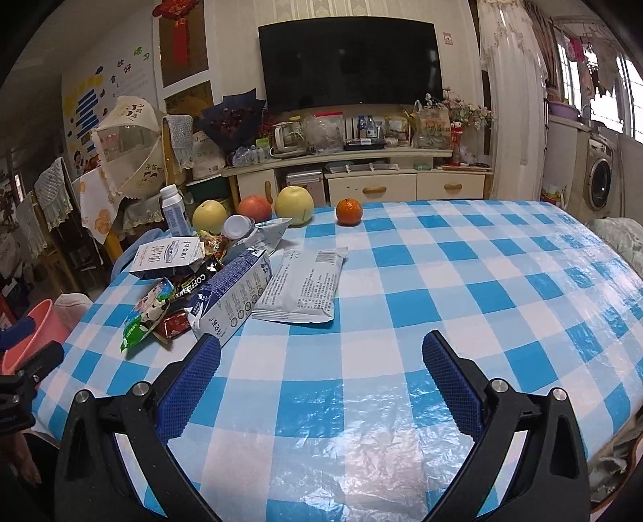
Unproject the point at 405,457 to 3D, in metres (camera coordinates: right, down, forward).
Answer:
(0.061, 0.142, 0.134)

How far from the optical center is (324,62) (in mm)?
1212

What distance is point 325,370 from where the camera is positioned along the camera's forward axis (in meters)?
0.215

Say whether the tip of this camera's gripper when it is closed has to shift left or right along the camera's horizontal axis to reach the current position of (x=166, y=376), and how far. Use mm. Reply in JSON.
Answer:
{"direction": "left", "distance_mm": 58}

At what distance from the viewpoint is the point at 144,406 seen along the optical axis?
5.2cm

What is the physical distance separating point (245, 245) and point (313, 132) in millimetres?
1174

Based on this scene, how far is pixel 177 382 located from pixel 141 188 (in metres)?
1.564

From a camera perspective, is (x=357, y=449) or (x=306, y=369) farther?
(x=306, y=369)

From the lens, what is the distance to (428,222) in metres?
0.449

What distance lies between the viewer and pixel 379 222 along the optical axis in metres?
0.468

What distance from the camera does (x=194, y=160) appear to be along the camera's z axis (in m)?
1.428

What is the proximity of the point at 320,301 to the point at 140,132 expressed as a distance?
1.926 m

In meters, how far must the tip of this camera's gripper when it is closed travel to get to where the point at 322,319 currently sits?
0.134

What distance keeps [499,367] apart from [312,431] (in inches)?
7.14

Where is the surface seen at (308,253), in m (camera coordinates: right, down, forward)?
(-0.022, -0.018, 0.356)

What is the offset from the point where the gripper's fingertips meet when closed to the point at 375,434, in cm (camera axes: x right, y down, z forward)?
(3.9, 9.4, 2.7)

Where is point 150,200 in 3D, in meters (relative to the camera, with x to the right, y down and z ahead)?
(-1.077, -0.410, 1.231)

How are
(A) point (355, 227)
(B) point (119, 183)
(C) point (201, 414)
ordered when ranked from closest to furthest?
(C) point (201, 414) < (A) point (355, 227) < (B) point (119, 183)

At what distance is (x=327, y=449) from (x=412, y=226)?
395 millimetres

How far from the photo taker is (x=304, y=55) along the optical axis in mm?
1178

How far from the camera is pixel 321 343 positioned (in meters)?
0.243

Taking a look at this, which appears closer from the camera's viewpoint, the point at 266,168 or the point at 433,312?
the point at 433,312

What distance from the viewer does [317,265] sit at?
323 millimetres

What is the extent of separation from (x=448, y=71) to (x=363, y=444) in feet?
6.832

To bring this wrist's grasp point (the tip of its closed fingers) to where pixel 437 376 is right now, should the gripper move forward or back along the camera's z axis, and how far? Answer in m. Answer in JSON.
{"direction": "back", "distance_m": 0.040}

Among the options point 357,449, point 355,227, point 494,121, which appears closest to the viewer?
point 357,449

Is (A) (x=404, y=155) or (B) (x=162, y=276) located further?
(A) (x=404, y=155)
